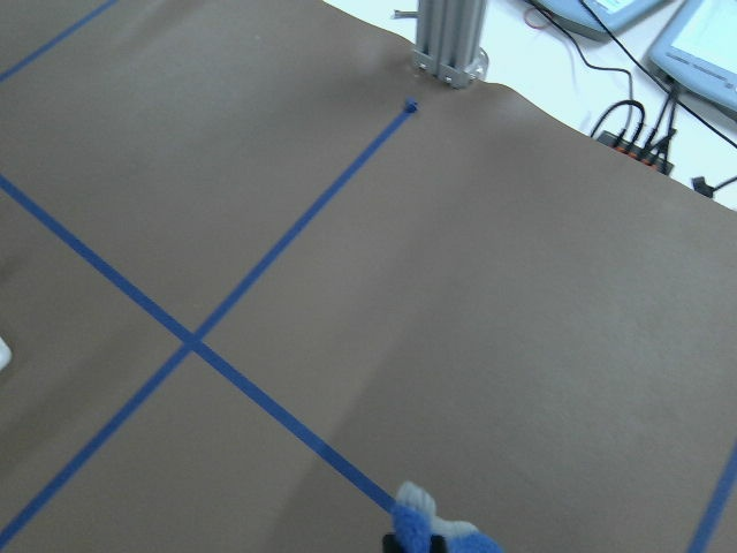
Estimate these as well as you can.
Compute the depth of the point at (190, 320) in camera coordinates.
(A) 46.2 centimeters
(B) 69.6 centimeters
A
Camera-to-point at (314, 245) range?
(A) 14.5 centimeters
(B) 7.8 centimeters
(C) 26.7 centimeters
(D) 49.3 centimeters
D
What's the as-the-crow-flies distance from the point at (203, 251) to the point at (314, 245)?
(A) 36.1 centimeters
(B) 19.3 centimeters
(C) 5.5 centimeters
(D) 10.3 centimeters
D
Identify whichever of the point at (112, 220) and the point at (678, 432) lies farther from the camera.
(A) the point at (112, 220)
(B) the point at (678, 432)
A
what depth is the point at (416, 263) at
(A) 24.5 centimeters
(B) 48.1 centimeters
B
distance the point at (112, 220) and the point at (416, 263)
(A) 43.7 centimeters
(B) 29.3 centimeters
B
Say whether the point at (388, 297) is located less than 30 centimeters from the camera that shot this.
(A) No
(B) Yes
A
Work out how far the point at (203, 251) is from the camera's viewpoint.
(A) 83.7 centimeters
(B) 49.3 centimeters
B
